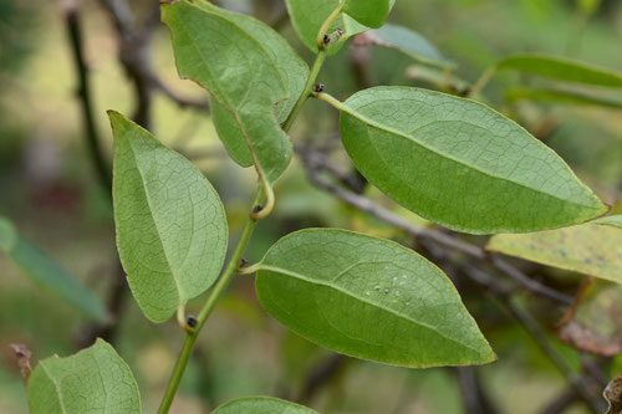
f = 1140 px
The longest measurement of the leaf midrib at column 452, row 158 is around 0.07 m.
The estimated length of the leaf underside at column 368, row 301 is 0.06 m.
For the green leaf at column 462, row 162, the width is 0.03 m.
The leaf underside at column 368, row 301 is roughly 0.03 m across.
